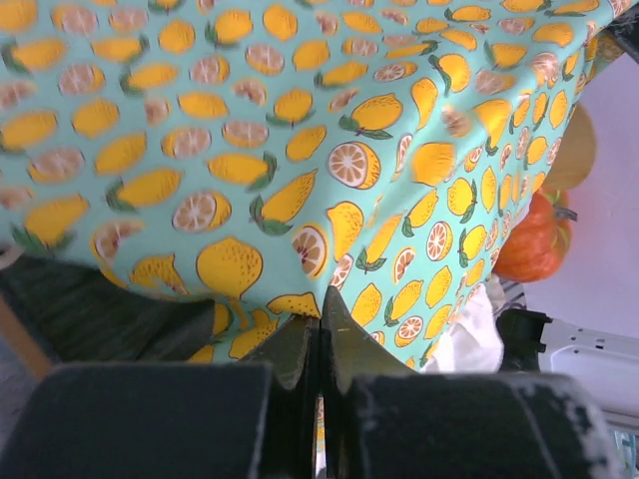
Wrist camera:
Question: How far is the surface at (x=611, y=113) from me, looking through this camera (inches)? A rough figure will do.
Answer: about 27 in

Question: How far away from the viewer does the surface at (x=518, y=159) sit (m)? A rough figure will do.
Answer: about 0.26 m

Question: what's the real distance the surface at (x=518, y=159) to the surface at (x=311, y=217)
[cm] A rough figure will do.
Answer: about 19 cm

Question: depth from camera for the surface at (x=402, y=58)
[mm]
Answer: about 200 mm

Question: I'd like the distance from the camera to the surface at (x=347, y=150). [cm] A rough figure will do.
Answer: about 15 cm

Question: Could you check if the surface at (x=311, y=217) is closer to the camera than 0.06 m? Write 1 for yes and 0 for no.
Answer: 0

